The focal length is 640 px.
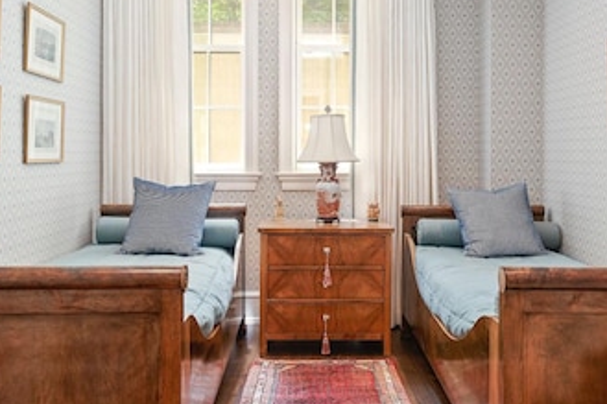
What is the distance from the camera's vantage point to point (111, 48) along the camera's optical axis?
4.35 metres

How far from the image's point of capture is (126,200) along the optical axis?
14.3ft

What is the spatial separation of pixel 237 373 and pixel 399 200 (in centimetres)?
164

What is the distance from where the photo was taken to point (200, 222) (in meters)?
3.76

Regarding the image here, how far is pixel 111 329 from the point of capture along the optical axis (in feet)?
6.06

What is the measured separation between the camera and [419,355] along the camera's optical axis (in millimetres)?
3821

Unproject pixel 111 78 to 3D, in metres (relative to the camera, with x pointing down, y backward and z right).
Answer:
(-0.84, -4.36, -1.30)

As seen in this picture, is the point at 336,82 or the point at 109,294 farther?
the point at 336,82

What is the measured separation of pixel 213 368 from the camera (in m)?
2.65

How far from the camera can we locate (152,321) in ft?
6.07

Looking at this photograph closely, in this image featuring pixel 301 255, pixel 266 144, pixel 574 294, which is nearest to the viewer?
pixel 574 294

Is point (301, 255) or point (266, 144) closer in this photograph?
point (301, 255)

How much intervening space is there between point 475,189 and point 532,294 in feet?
8.77

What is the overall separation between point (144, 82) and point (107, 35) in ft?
1.30

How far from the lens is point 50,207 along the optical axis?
3.58 meters

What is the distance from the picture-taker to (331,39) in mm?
4569

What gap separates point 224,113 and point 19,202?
69.4 inches

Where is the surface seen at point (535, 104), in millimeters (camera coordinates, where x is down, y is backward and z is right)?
(-668, -4276, 1587)

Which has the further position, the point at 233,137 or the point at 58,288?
the point at 233,137

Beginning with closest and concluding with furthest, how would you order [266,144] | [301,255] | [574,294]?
[574,294], [301,255], [266,144]

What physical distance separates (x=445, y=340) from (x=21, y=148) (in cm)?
226

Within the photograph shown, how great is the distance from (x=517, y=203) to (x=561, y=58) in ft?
3.26

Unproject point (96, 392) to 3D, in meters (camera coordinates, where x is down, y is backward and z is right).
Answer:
(0.54, -1.86, -0.59)
